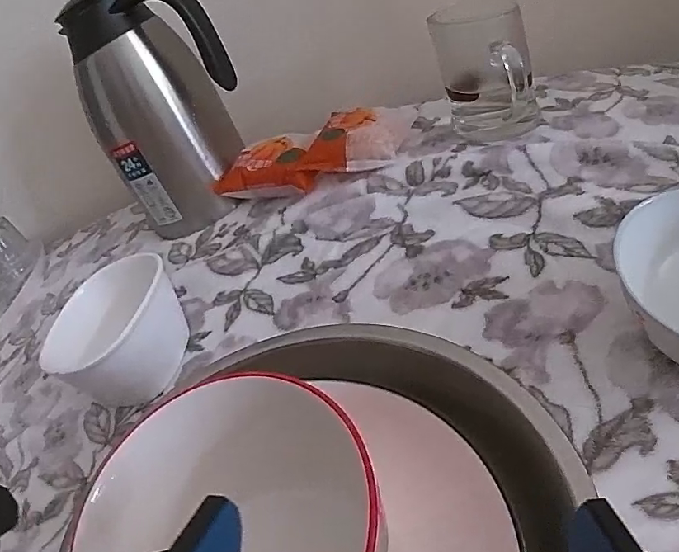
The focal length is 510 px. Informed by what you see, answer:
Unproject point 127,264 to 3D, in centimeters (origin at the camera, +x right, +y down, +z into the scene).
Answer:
(-16.6, -1.4, 37.4)

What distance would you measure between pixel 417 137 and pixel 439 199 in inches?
4.42

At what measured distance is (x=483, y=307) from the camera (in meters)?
0.28

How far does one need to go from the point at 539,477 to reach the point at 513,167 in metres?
0.28

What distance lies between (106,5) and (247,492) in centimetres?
42.5

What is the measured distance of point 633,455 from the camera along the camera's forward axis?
0.18m

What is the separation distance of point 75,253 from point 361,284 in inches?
18.25

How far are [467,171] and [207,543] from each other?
0.35 metres

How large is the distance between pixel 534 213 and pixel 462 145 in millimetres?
123

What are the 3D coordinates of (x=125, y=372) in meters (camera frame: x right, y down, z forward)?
(-0.142, 0.058, 0.310)

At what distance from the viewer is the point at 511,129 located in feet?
1.35

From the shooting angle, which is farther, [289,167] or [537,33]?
[537,33]

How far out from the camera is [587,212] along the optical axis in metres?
0.30

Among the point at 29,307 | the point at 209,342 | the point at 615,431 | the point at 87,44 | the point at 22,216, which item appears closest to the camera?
the point at 615,431

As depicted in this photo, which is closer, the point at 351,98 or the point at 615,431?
the point at 615,431

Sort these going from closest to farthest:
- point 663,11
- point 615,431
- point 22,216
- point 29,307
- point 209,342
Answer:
point 615,431 < point 209,342 < point 663,11 < point 29,307 < point 22,216

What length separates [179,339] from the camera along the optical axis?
0.35 metres

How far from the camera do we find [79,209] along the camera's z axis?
67.6 centimetres

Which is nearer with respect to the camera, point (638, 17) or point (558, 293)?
point (558, 293)

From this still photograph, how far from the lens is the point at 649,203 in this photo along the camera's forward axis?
0.22 meters

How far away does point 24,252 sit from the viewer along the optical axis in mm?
621

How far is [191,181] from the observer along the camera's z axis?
1.533 feet

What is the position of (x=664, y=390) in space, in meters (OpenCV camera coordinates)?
(0.153, 0.050, 0.200)
